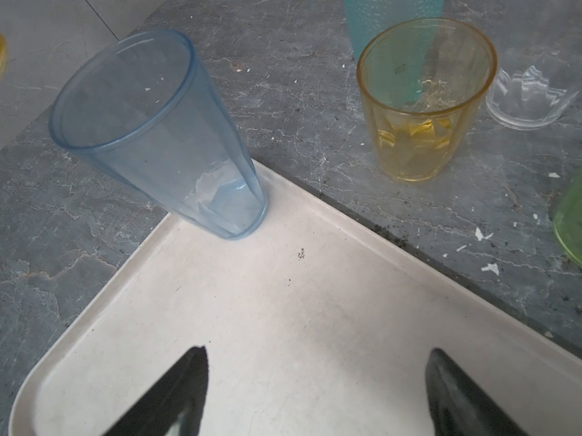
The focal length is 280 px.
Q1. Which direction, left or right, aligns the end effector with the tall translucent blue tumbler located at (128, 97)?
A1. Left.

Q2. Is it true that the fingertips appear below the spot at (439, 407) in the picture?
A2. No.

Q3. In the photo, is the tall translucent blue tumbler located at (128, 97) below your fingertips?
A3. No.

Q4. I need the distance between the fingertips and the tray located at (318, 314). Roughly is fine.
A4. 12 centimetres.

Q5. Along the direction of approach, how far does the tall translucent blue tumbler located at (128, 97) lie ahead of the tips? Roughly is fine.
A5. 13 centimetres.

